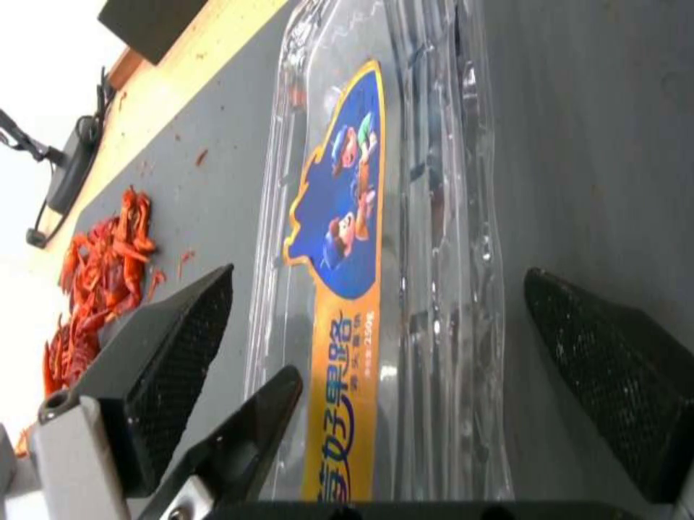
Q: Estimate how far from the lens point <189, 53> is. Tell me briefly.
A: Relative to the camera, point <189, 53> sits at a depth of 43.7 cm.
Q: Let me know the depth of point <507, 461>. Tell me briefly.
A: From where the picture was taken, point <507, 461> is about 11.1 cm away.
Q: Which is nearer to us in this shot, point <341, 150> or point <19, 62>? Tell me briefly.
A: Between point <19, 62> and point <341, 150>, the nearer to the camera turns out to be point <341, 150>.
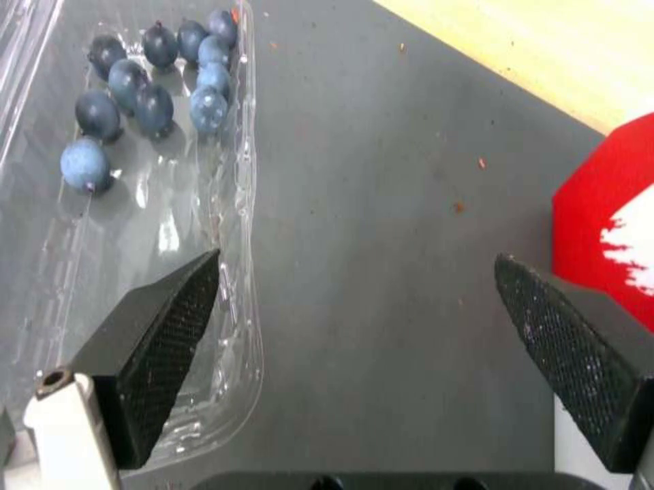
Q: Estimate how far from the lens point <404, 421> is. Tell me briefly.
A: Relative to the camera, point <404, 421> sits at a depth of 14.4 cm.
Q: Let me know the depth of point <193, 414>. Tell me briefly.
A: From where the picture was taken, point <193, 414> is about 13.1 cm away.
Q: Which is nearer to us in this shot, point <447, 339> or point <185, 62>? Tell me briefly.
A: Between point <185, 62> and point <447, 339>, the nearer to the camera turns out to be point <447, 339>.
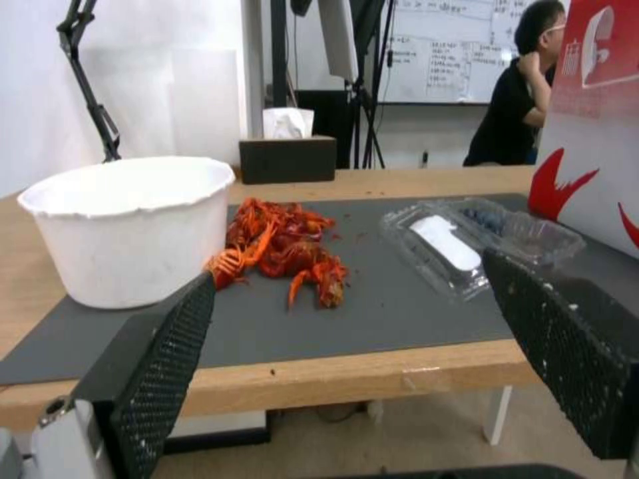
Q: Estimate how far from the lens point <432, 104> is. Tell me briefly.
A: Relative to the camera, point <432, 104> sits at a depth of 280.7 cm.
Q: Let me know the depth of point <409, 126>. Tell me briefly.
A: From where the picture was taken, point <409, 126> is about 306.4 cm away.
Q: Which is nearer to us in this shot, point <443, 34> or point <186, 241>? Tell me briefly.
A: Between point <186, 241> and point <443, 34>, the nearer to the camera turns out to be point <186, 241>.
